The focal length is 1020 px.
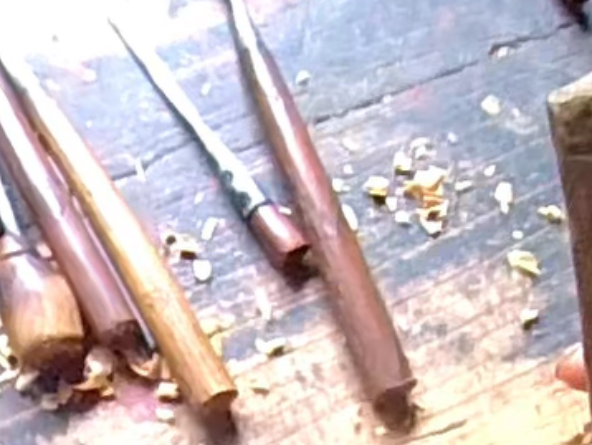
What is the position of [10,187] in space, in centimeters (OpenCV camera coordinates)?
(-11.5, -1.4, 41.0)

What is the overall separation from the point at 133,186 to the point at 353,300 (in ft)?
0.351

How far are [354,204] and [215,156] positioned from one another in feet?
0.199

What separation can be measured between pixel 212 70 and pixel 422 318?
14.6cm

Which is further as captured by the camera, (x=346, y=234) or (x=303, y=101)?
(x=303, y=101)

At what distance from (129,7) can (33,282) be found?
0.504 feet

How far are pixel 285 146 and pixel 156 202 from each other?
58mm

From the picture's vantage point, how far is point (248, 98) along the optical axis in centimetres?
44.8

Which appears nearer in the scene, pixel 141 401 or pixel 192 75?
pixel 141 401

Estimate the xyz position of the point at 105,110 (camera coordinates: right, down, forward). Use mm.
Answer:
(-83, -49, 441)

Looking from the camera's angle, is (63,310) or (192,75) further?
(192,75)

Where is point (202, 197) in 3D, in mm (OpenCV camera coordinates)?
(-39, -10, 424)

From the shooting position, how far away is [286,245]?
15.77 inches

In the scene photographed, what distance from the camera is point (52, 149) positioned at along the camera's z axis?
0.423 metres

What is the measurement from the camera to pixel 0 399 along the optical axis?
379mm

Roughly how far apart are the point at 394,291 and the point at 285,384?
0.059m

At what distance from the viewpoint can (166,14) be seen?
18.47 inches

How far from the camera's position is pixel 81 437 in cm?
37.4

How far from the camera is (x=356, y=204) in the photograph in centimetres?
42.3

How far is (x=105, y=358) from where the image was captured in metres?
0.386

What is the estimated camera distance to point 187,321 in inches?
15.08
